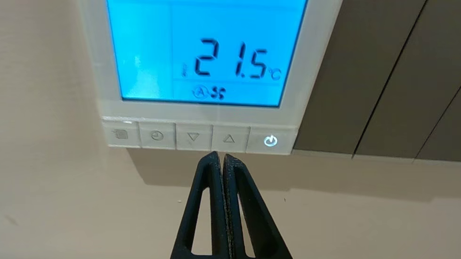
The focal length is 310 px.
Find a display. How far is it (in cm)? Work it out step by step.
Location: (205, 49)
Edge pixels: (114, 53), (292, 53)
Apparent span = 292 − 114 = 178 px
Real span ≈ 6.5 cm
Depth = focal length × real span ÷ apparent span = 310 × 6.5 ÷ 178 = 11.3 cm
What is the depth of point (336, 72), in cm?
11.8
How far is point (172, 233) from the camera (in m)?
0.227
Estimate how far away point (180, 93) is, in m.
0.123
